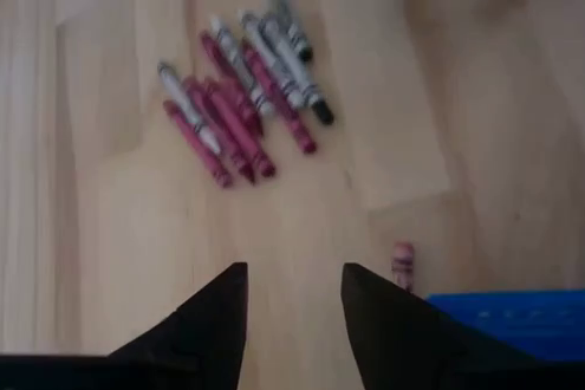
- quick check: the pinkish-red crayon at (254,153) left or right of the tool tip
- Left
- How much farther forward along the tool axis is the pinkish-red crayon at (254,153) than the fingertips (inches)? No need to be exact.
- 5 inches
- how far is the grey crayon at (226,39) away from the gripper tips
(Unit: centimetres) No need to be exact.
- 19 centimetres
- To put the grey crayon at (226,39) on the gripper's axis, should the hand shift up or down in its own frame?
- Up
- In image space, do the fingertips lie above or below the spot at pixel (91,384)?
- Above
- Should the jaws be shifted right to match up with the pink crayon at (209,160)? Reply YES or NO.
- NO
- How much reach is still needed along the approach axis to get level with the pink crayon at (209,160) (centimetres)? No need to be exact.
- 13 centimetres
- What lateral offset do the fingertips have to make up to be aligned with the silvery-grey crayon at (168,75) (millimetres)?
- Left 76 millimetres
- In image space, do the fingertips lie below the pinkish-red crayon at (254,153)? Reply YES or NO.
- YES
